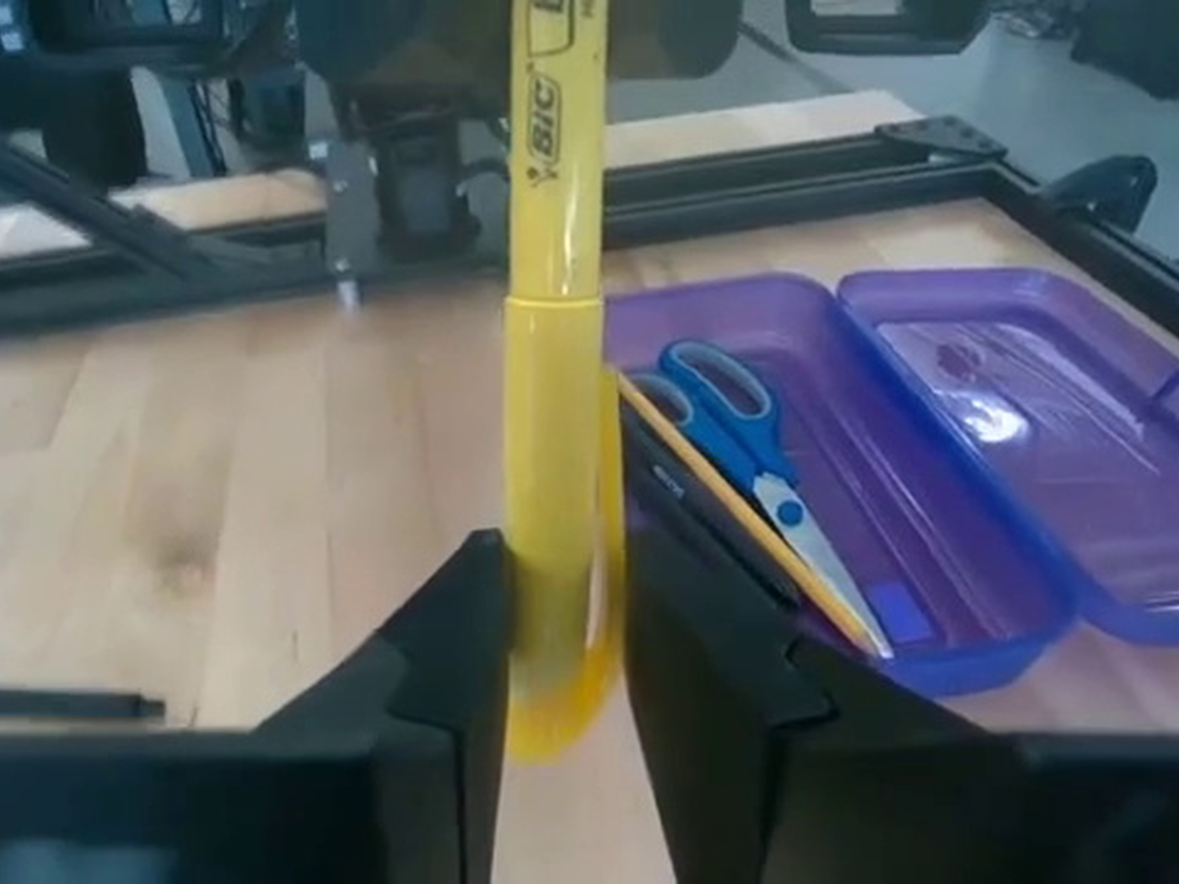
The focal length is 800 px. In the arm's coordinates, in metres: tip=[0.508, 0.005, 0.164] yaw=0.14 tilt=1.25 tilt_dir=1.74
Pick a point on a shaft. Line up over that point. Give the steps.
Shaft: pixel (548, 146)
Going straight down, the gripper lands at: (576, 577)
Gap right in the image ≈ 0.000 m
Gap up in the image ≈ 0.014 m
Image right, in the arm's axes = (cos(yaw), sin(yaw)) = (cos(0.14), sin(0.14)) = (0.990, 0.140)
Image up, in the arm's axes = (-sin(yaw), cos(yaw)) = (-0.140, 0.990)
Move = gap right * image right + gap up * image up = 0.000 * (0.990, 0.140) + 0.014 * (-0.140, 0.990) = (-0.002, 0.014) m
New position = tip + move = (0.508, 0.005) + (-0.002, 0.014) = (0.506, 0.019) m
Length of the move = sqrt((-0.002)^2 + 0.014^2) = 0.014 m
Lined up to begin with (within 0.02 m)? 0.014 < 0.02, so yes
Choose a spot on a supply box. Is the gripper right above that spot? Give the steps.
Supply box: pixel (897, 494)
Going straight down, the gripper lands at: (576, 577)
Gap right in the image ≈ 0.142 m
Gap up in the image ≈ 0.173 m
Image right, in the arm's axes = (cos(yaw), sin(yaw)) = (cos(0.14), sin(0.14)) = (0.990, 0.140)
Image up, in the arm's axes = (-sin(yaw), cos(yaw)) = (-0.140, 0.990)
Move = gap right * image right + gap up * image up = 0.142 * (0.990, 0.140) + 0.173 * (-0.140, 0.990) = (0.116, 0.191) m
New position = tip + move = (0.508, 0.005) + (0.116, 0.191) = (0.624, 0.196) m
Length of the move = sqrt(0.116^2 + 0.191^2) = 0.223 m
Lined up (within 0.02 m)? 0.223 >= 0.02, so no
